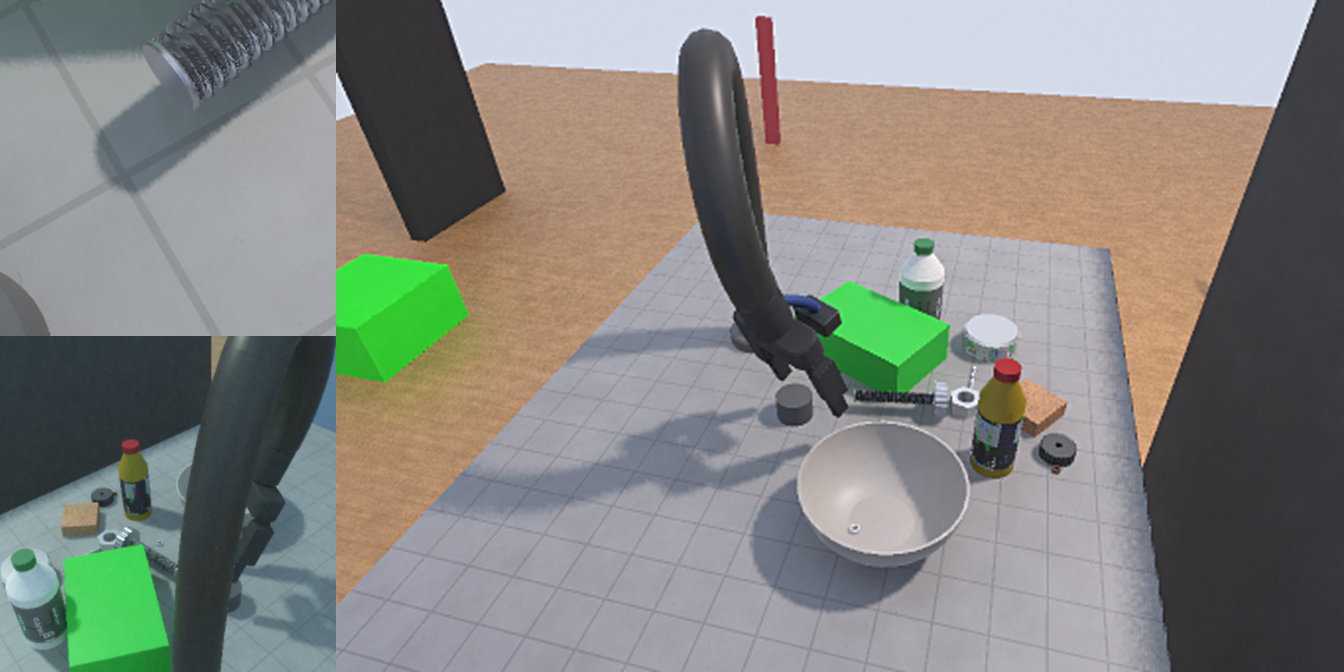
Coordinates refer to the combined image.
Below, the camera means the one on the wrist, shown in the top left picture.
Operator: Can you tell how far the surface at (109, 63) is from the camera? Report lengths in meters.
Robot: 0.181 meters
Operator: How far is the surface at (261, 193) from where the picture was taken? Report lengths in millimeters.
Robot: 174 millimeters
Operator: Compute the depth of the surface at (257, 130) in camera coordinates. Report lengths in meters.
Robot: 0.178 meters
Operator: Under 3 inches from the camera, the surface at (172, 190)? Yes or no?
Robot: no
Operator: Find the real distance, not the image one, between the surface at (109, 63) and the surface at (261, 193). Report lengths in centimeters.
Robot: 5.2 centimeters
